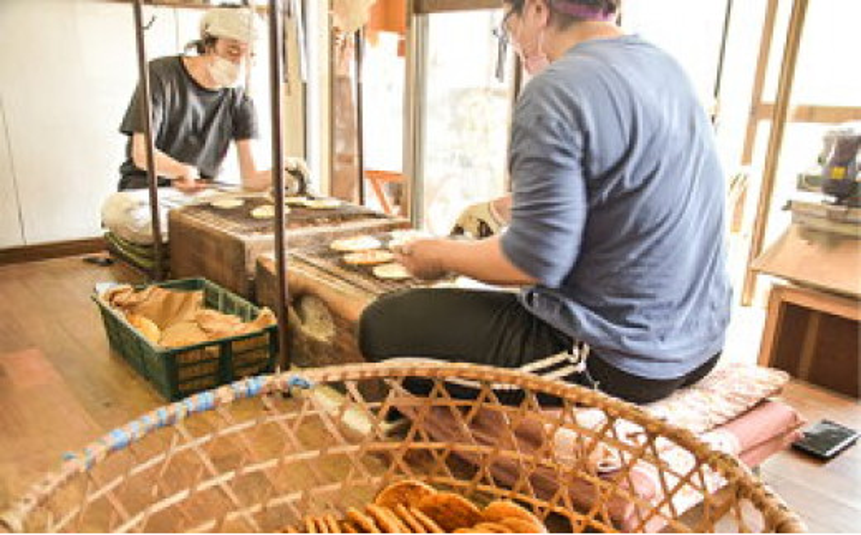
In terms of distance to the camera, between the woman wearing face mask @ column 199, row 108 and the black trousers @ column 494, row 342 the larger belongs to the woman wearing face mask.
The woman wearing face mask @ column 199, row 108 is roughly 1.4 feet across.
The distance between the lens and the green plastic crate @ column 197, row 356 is 6.8 feet.
